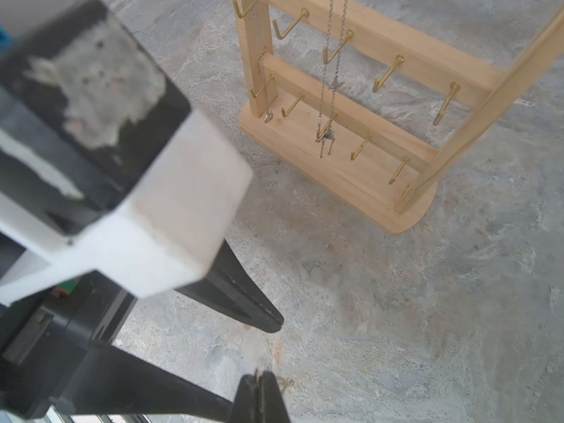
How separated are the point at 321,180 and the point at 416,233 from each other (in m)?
0.122

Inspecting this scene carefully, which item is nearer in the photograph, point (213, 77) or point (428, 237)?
point (428, 237)

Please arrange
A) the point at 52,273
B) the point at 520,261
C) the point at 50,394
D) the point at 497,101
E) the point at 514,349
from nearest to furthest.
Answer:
the point at 52,273 → the point at 50,394 → the point at 497,101 → the point at 514,349 → the point at 520,261

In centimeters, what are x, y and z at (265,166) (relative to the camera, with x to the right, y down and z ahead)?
(-2.4, -5.5, 40.2)

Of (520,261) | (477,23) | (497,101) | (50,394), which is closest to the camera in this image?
(50,394)

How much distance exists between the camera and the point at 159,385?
12.8 cm

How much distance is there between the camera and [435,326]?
1.112ft

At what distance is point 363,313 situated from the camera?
1.132ft

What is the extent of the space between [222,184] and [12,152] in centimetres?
3.9

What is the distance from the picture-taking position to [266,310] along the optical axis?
0.498 ft

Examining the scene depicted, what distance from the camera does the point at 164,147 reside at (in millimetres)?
61

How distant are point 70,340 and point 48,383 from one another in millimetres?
15

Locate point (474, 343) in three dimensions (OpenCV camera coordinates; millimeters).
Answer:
(194, 125, 333)

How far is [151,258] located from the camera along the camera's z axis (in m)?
0.061

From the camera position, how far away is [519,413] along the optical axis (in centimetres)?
31.4

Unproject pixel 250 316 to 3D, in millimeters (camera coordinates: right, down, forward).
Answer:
(-17, 51, 158)

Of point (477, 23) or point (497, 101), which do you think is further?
point (477, 23)

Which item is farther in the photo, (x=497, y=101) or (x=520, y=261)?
(x=520, y=261)

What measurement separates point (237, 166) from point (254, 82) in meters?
0.301

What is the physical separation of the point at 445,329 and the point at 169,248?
0.354 meters

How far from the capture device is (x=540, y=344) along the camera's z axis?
0.330 metres

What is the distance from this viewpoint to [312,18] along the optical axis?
9.41 inches

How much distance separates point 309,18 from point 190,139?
21.8cm
